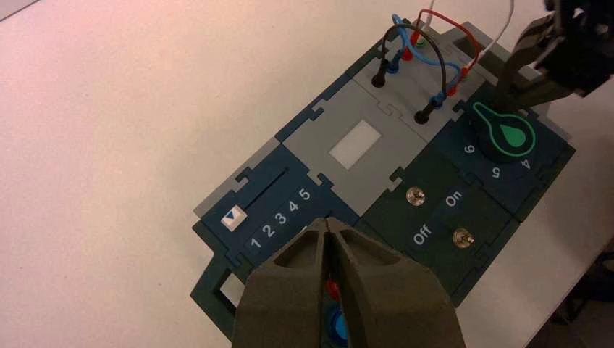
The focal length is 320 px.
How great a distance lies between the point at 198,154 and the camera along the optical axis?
0.38 m

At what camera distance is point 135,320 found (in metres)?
0.33

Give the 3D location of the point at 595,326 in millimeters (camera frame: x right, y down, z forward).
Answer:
(460, 241, 496)

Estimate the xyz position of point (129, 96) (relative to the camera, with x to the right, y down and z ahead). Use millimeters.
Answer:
(-227, -101, 402)

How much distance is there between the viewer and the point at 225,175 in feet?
1.24

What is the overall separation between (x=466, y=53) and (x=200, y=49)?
1.087ft

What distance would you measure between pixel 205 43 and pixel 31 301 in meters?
0.36

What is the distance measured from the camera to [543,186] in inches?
11.56

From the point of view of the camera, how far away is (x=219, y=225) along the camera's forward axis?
0.27 meters

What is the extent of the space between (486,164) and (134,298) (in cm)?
38.8

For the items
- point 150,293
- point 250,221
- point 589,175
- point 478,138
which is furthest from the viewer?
point 589,175

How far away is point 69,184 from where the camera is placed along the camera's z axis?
1.209 feet

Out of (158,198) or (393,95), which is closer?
(393,95)

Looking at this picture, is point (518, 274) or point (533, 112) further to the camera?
point (518, 274)

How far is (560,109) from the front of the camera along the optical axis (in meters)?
0.42

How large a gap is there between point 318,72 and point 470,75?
18.4 cm

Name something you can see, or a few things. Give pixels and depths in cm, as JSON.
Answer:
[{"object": "slider", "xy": [234, 217], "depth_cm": 27.2}, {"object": "knob", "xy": [510, 135], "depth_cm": 28.5}]

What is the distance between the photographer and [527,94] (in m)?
0.27
